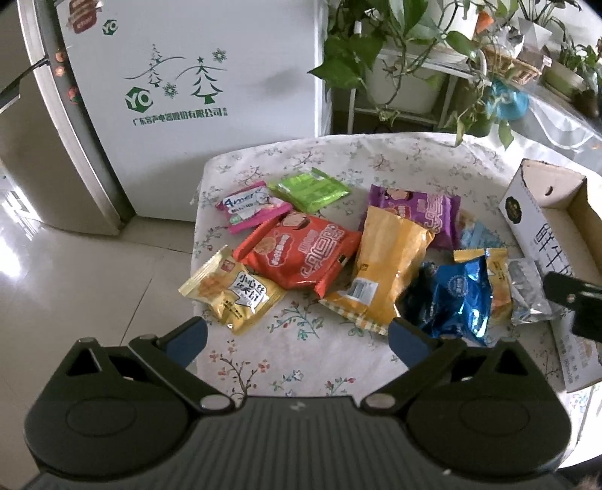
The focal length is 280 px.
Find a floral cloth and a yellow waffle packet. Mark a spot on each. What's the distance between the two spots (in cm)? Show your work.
Floral cloth: pixel (301, 349), depth ~ 22.8 cm
Yellow waffle packet: pixel (239, 296), depth ~ 24.2 cm
Offset across the image ~ 7.0 cm
Depth offset = 24.2 - 22.8 = 1.4 cm
Total distance = sqrt(offset across the image**2 + depth offset**2) = sqrt(7.0**2 + 1.4**2) = 7.1 cm
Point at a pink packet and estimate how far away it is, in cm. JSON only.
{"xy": [251, 204], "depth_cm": 30.9}
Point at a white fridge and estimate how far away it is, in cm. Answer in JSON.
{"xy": [180, 84], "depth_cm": 38.2}
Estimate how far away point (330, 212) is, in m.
0.33
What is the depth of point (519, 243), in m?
0.28
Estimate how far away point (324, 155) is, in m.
0.42
